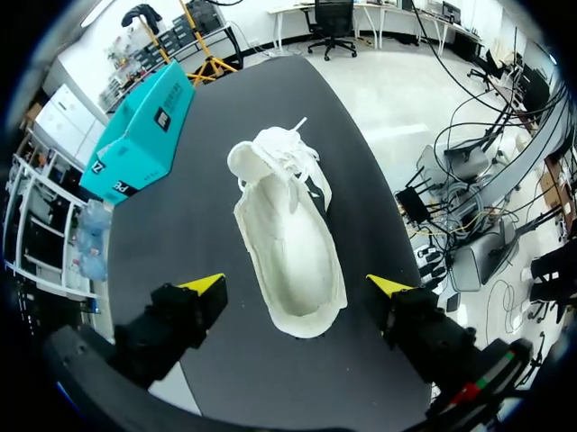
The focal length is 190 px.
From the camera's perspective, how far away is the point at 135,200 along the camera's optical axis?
374mm

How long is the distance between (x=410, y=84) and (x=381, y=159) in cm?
127.3

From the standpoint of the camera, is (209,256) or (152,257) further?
(152,257)

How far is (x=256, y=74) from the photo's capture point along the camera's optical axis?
46.6cm

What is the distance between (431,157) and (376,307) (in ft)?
3.207

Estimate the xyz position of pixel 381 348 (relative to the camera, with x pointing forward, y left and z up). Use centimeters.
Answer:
(18.4, -11.9, -18.3)

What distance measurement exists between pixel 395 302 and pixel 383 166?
1214 millimetres

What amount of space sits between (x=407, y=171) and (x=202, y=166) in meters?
1.053

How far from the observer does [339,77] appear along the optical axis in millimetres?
1559

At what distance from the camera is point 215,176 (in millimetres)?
334

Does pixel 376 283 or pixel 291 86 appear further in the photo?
pixel 291 86

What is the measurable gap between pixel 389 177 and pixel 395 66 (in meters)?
1.848

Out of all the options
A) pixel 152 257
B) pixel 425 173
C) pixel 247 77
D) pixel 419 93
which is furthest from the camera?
pixel 419 93

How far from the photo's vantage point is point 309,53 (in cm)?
188.7

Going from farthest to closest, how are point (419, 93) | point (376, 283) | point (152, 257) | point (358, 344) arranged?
point (419, 93)
point (152, 257)
point (358, 344)
point (376, 283)

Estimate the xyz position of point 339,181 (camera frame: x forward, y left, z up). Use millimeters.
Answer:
(282, -71, 47)

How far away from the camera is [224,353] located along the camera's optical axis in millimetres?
215

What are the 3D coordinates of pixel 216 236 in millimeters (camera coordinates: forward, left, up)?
(287, 122, -39)

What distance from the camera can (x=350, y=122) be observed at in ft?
1.061

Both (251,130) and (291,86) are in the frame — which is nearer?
(251,130)

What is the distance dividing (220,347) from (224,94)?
60.2 centimetres

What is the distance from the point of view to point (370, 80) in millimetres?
1480

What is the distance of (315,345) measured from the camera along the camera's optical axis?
0.204 metres
